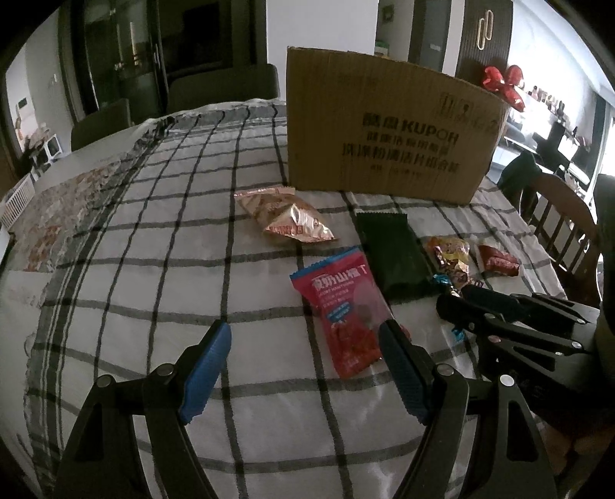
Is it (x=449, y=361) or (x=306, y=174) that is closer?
(x=449, y=361)

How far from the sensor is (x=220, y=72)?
0.518m

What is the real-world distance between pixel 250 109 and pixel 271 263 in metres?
0.467

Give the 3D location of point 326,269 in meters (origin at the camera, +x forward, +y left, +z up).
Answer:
(0.159, -0.014, -0.006)

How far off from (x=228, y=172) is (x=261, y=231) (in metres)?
0.122

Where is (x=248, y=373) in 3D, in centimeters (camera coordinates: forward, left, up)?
(13.5, 3.6, -7.1)

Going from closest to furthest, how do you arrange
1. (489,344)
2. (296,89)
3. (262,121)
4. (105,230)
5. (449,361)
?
(489,344), (449,361), (296,89), (105,230), (262,121)

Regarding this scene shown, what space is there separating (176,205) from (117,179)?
7.74 inches

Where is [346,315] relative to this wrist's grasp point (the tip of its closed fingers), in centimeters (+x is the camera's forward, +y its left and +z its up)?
(1.0, -2.6, 0.2)

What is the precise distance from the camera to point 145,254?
192mm

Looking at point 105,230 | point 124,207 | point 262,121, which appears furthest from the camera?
point 262,121

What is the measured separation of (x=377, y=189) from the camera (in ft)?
0.792

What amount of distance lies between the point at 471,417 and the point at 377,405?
77 millimetres

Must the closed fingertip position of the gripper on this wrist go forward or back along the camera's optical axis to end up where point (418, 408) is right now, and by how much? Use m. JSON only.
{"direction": "back", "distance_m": 0.067}

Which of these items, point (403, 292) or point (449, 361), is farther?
point (403, 292)

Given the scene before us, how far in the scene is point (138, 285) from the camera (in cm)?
17.1

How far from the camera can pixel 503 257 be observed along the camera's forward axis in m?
0.175

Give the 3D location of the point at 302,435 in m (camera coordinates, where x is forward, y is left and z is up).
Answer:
(0.111, 0.001, -0.102)

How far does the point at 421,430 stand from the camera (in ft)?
0.352

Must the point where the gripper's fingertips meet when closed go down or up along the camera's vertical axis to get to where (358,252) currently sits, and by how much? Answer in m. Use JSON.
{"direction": "up", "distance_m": 0.041}

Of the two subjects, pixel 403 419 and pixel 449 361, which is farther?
pixel 449 361

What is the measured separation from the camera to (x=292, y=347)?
5.78 inches

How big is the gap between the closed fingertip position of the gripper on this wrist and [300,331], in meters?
0.027

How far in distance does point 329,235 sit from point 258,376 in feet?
0.407

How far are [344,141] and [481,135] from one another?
0.149m

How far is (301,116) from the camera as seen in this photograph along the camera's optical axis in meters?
0.179

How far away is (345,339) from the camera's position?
136 mm
